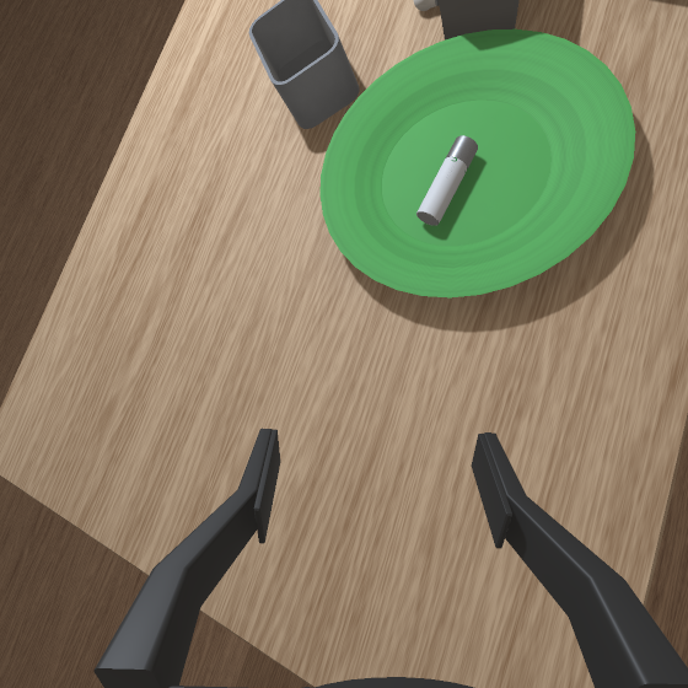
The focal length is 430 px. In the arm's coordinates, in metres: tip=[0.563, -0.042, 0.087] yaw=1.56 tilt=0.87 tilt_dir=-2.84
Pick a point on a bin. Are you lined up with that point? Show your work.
Bin: at (295, 48)
Spot straight below the gripper: (437, 454)
Gap right in the image ~ -0.120 m
Gap up in the image ~ 0.379 m
Image right, in the arm's axes = (cos(yaw), sin(yaw)) = (cos(1.56), sin(1.56)) = (0.011, 1.000)
Image up, in the arm's axes = (-sin(yaw), cos(yaw)) = (-1.000, 0.011)
Move = gap right * image right + gap up * image up = -0.120 * (0.011, 1.000) + 0.379 * (-1.000, 0.011) = (-0.380, -0.116) m
Goal = tip + move = (0.563, -0.042) + (-0.380, -0.116) = (0.183, -0.158) m
Length of the move = sqrt((-0.380)**2 + (-0.116)**2) = 0.397 m
Lined up (within 0.02 m)? 0.397 >= 0.02, so no
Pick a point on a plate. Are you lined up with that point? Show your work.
Plate: at (512, 179)
Spot straight below the gripper: (437, 454)
Gap right in the image ~ 0.062 m
Gap up in the image ~ 0.194 m
Image right, in the arm's axes = (cos(yaw), sin(yaw)) = (cos(1.56), sin(1.56)) = (0.011, 1.000)
Image up, in the arm's axes = (-sin(yaw), cos(yaw)) = (-1.000, 0.011)
Move = gap right * image right + gap up * image up = 0.062 * (0.011, 1.000) + 0.194 * (-1.000, 0.011) = (-0.193, 0.064) m
Goal = tip + move = (0.563, -0.042) + (-0.193, 0.064) = (0.370, 0.022) m
Length of the move = sqrt((-0.193)**2 + 0.064**2) = 0.203 m
Lined up (within 0.02 m)? 0.203 >= 0.02, so no
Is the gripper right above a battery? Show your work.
Battery: at (447, 181)
Spot straight below the gripper: (437, 454)
Gap right in the image ~ 0.018 m
Gap up in the image ~ 0.191 m
Image right, in the arm's axes = (cos(yaw), sin(yaw)) = (cos(1.56), sin(1.56)) = (0.011, 1.000)
Image up, in the arm's axes = (-sin(yaw), cos(yaw)) = (-1.000, 0.011)
Move = gap right * image right + gap up * image up = 0.018 * (0.011, 1.000) + 0.191 * (-1.000, 0.011) = (-0.191, 0.020) m
Goal = tip + move = (0.563, -0.042) + (-0.191, 0.020) = (0.372, -0.022) m
Length of the move = sqrt((-0.191)**2 + 0.020**2) = 0.192 m
Lined up (within 0.02 m)? 0.192 >= 0.02, so no
